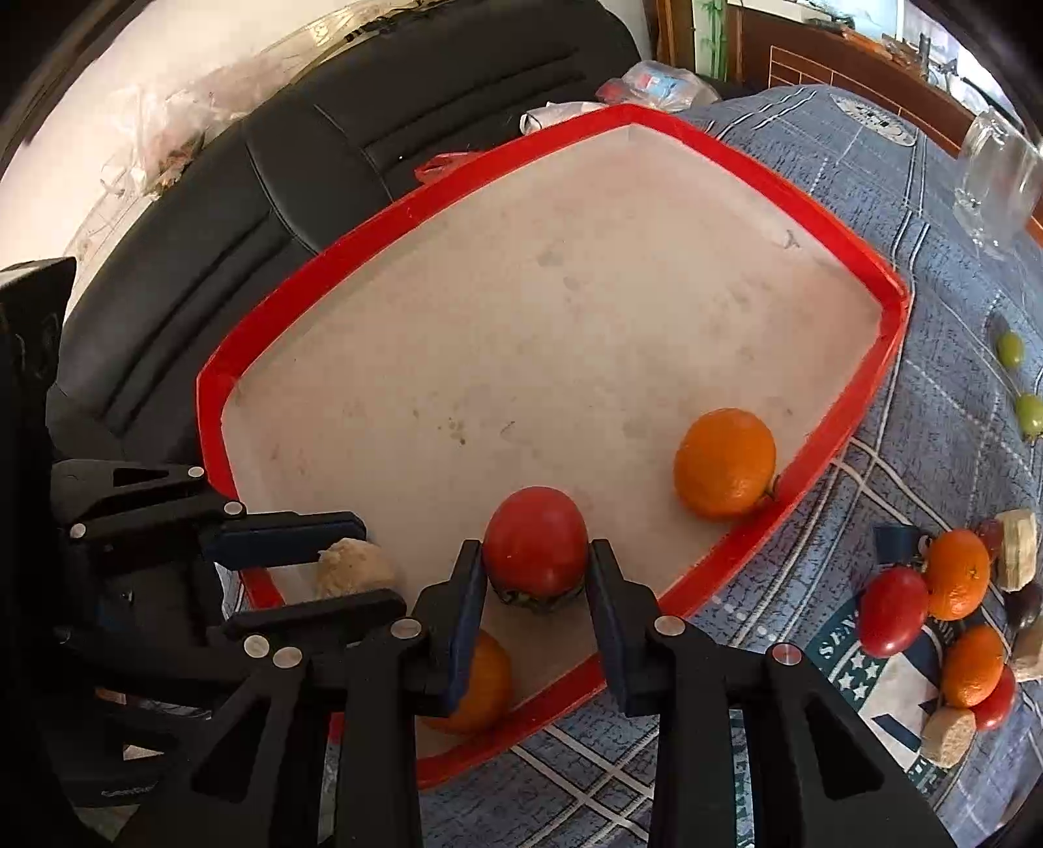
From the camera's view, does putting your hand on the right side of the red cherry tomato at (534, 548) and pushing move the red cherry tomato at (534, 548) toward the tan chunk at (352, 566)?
yes
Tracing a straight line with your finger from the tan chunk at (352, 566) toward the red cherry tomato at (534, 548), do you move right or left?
right
